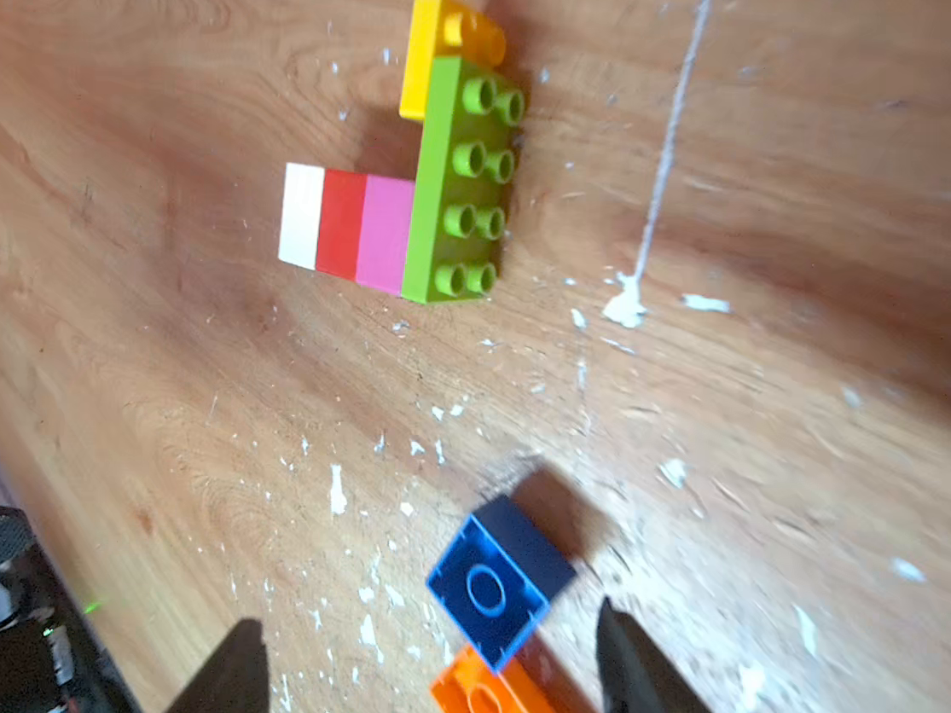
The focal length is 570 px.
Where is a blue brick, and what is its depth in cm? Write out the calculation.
Position in the image: (497, 579)
Endpoints: (455, 621), (544, 537)
Apparent size = √((544 − 455)² + (621 − 537)²) = 122 px
Actual size ≈ 3.7 cm
Depth = focal length × actual size ÷ apparent size = 570 × 3.7 ÷ 122 = 17.3 cm
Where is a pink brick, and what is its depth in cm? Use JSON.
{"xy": [390, 195], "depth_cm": 17.3}
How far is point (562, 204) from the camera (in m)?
0.173
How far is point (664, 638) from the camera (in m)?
0.161
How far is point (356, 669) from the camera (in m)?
0.241
